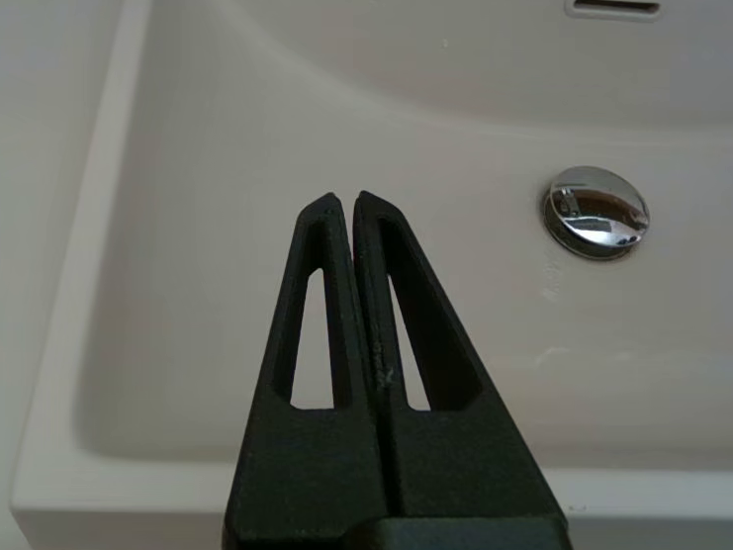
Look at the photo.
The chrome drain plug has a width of 0.068 m.
